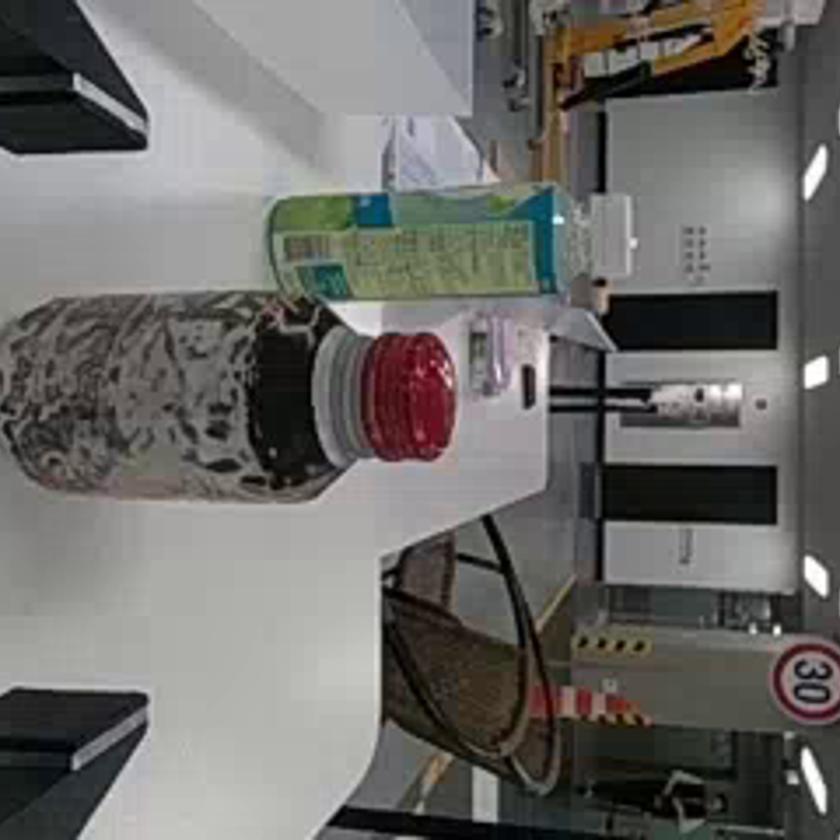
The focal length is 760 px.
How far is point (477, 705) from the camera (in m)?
1.295
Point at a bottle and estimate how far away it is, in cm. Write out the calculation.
Pixel: (169, 400)
Opposite edges: (218, 292), (218, 498)
Size in the image = 498 - 292 = 206 px
Actual size ~ 5.9 cm
Distance = focal length * actual size / size in the image = 760 * 5.9 / 206 = 21.8 cm
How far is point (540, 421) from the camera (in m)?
1.798
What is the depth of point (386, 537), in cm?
84.3
